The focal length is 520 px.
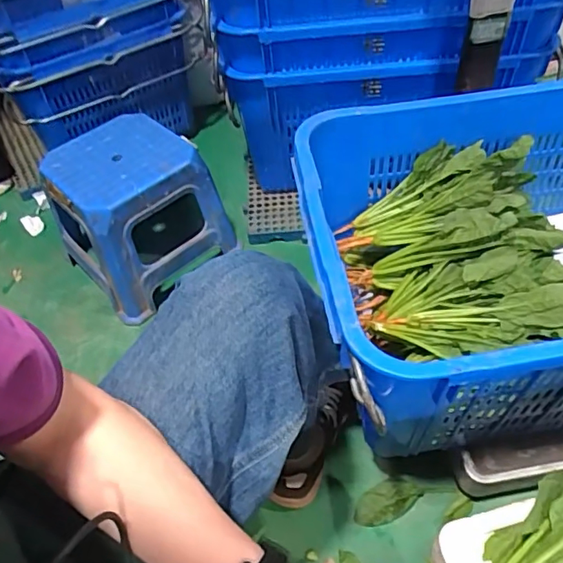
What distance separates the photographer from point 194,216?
114.7 cm

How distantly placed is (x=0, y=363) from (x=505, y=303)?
568 millimetres

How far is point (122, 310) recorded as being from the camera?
1.007 meters

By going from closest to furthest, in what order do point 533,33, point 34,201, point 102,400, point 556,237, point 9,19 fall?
point 102,400, point 556,237, point 533,33, point 9,19, point 34,201

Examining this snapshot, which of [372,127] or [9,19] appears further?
[9,19]

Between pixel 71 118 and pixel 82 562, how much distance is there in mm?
974

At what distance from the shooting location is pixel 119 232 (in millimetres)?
867

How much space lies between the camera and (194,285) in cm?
40.2

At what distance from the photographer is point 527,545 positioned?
366mm

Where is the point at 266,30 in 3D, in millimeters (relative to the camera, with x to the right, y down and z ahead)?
(-24, -397, 823)

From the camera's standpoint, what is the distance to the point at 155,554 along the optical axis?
0.357 metres

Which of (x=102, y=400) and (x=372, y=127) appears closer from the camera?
(x=102, y=400)

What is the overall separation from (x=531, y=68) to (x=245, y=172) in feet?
2.224

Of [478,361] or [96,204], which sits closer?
[478,361]

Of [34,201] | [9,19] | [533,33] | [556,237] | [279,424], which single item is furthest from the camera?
[34,201]

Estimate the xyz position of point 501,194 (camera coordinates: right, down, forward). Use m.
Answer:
(0.304, -0.120, 0.717)

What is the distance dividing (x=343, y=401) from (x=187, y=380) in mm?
481

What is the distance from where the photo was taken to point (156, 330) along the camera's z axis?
41.1 centimetres

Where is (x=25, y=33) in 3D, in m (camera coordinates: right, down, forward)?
(-0.472, -0.457, 0.957)

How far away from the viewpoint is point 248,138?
1057 mm

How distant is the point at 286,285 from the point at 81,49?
84.1cm

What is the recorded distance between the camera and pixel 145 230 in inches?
46.33

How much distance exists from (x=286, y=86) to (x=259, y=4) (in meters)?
0.143
